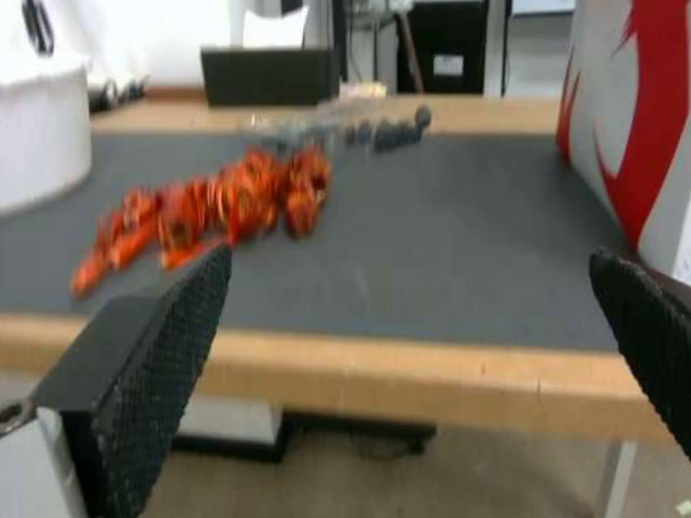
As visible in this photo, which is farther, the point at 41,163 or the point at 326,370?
the point at 41,163

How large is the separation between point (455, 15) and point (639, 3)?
2.521m

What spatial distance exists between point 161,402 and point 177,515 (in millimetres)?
1202

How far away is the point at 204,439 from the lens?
1.294 m

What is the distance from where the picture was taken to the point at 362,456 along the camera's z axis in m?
1.233

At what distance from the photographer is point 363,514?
3.617 ft

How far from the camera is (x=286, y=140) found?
1.792 ft

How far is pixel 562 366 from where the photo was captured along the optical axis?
0.212 metres

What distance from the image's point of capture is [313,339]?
246mm

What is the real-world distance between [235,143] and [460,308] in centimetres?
40.9

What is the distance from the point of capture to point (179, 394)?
0.312 feet

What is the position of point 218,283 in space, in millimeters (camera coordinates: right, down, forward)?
(-33, 5, 116)

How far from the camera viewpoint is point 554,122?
612mm

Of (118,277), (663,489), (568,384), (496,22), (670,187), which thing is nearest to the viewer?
(568,384)

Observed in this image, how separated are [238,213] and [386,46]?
2421 millimetres

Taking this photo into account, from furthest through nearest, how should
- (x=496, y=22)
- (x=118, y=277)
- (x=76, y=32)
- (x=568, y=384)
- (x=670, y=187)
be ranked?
(x=496, y=22), (x=76, y=32), (x=118, y=277), (x=670, y=187), (x=568, y=384)

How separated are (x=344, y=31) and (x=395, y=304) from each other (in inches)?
49.91

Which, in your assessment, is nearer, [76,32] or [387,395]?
[387,395]

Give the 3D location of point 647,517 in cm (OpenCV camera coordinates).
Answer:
(74.8, 48.1, 104.1)

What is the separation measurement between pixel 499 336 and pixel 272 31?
2.260ft

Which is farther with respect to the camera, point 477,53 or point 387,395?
point 477,53

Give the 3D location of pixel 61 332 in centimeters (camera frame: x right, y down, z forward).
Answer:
(-16.8, 3.3, 26.9)

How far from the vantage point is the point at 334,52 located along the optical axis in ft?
2.476
